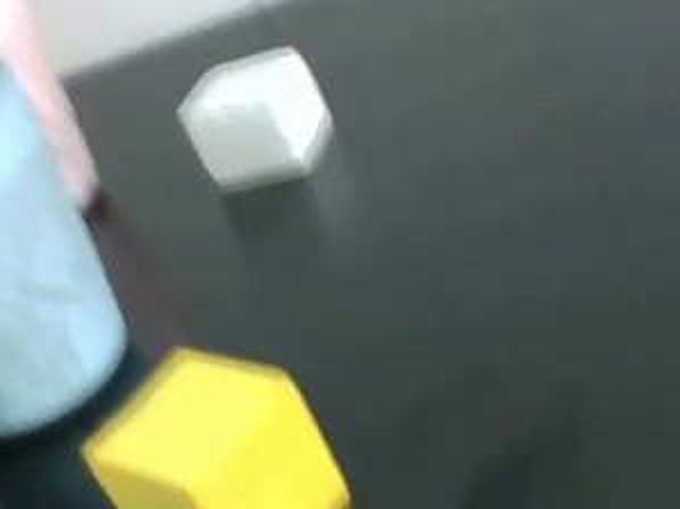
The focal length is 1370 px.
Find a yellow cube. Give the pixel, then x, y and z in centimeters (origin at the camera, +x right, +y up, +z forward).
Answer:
(221, 471), at (-2.2, -4.1, 25.4)

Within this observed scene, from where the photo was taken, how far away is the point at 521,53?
41.0cm

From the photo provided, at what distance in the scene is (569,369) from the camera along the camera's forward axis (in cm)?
28.9

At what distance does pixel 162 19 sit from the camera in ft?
1.937

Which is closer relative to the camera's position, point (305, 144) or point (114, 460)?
point (114, 460)

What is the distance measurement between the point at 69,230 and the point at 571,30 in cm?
16.1

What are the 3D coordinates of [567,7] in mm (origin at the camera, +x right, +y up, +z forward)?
(68, 74, 421)

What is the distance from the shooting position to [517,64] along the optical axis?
40.5 cm

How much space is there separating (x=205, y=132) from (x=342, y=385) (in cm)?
13.1

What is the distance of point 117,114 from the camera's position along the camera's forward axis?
0.509m

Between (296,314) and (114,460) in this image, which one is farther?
(296,314)

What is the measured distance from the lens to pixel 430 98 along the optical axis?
0.411m

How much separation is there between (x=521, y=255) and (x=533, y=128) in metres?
0.057

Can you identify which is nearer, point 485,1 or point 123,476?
point 123,476

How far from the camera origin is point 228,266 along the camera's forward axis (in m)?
0.379

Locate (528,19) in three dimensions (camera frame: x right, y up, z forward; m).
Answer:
(0.057, 0.071, 0.426)

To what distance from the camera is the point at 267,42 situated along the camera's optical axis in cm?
50.9

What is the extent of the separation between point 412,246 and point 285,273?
0.121 ft
